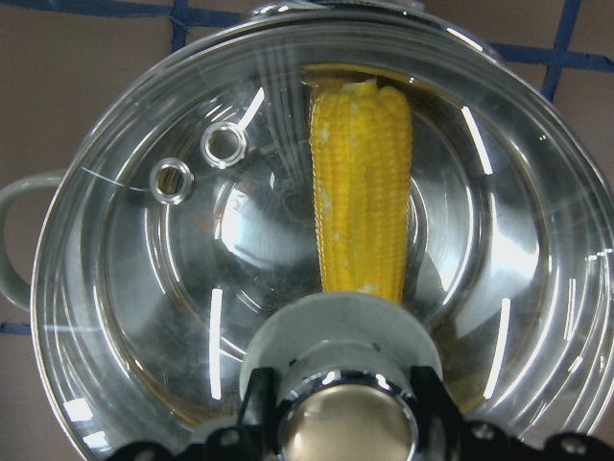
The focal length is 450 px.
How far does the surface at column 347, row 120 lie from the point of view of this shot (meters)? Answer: around 0.205 m
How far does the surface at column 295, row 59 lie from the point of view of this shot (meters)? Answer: around 0.174 m
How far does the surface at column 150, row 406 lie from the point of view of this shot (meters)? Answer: around 0.223 m
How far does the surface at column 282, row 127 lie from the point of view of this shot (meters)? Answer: around 0.251 m
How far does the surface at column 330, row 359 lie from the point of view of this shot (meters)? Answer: around 0.138 m
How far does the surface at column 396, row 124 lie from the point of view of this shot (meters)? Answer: around 0.207 m
